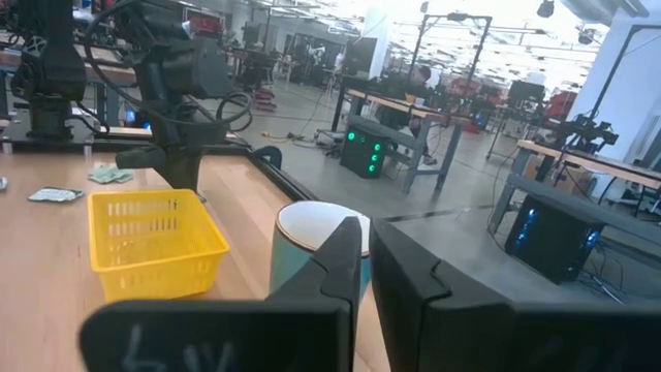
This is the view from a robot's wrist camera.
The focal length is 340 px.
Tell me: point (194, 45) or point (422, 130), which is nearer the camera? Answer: Point (194, 45)
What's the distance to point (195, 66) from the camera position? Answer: Approx. 0.42 m
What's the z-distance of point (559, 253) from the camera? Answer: Approx. 2.39 m
